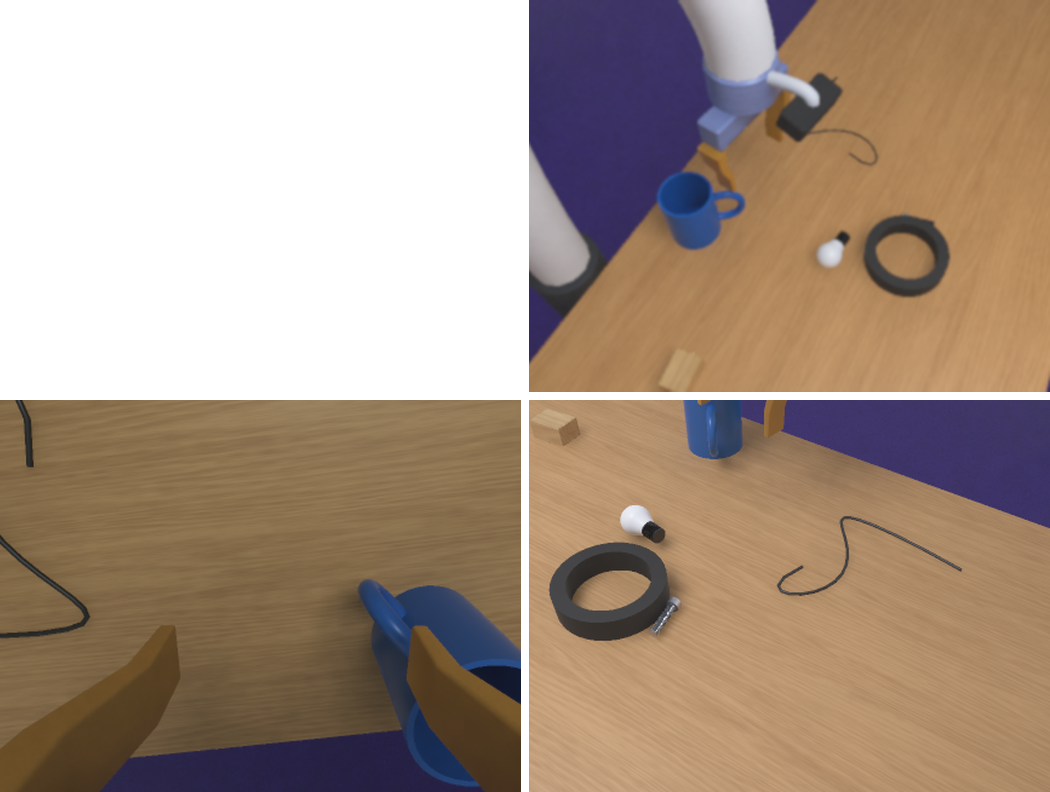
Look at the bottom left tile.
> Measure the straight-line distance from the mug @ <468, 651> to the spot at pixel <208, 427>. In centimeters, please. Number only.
16.3
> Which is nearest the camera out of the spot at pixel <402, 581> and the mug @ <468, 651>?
mug @ <468, 651>
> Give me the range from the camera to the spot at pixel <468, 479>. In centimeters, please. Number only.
20.3
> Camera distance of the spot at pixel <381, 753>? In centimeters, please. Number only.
106.5
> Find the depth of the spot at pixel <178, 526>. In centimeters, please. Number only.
22.6
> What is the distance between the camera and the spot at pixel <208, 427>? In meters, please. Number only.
0.204
